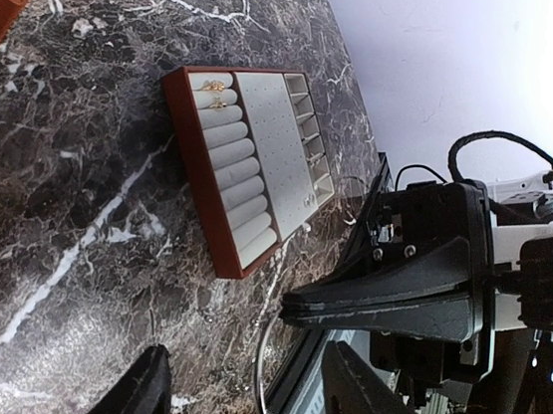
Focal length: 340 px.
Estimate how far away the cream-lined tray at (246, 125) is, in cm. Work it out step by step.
Physical span ≈ 15.2 cm
Edges: (230, 69), (279, 244)
Span in the image = √((279 - 230)² + (244 - 69)²) = 182 px
Distance from the camera = focal length × physical span / span in the image = 340 × 15.2 / 182 = 28.4 cm
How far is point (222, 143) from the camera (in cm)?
24.5
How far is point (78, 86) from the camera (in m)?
0.179
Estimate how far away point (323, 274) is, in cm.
40.5
